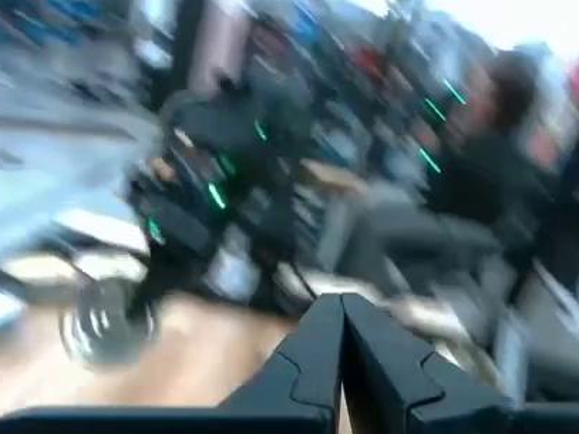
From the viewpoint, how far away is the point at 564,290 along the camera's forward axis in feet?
10.16

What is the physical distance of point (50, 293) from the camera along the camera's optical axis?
64.0 cm

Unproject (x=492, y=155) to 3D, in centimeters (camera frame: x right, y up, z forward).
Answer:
(87.1, 26.1, 195.7)

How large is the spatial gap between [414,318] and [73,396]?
53.1 cm

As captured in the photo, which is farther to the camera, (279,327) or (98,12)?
(98,12)

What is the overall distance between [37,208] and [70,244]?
248.8cm

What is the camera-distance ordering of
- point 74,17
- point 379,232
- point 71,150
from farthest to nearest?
point 74,17
point 71,150
point 379,232

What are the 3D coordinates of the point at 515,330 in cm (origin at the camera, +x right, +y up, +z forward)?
(32.3, -16.3, 64.1)

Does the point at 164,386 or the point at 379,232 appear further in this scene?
the point at 379,232

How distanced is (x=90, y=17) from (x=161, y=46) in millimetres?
762

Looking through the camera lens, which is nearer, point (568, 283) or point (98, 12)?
point (568, 283)

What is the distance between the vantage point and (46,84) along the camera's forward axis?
194.01 inches

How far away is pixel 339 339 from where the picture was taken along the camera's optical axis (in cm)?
7.8

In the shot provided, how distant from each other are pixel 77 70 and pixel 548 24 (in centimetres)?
448.5

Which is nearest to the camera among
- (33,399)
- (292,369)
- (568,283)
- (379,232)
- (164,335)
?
(292,369)

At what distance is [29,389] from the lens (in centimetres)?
49.3

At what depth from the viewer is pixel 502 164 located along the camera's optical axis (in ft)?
6.38

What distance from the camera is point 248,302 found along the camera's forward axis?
740mm

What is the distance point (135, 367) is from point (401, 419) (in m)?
0.56

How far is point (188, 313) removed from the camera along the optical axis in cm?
68.9

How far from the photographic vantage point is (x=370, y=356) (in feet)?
0.25

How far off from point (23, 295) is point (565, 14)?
155.64 inches

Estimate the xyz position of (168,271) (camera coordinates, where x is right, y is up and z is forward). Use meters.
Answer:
(-0.113, -0.051, 0.432)
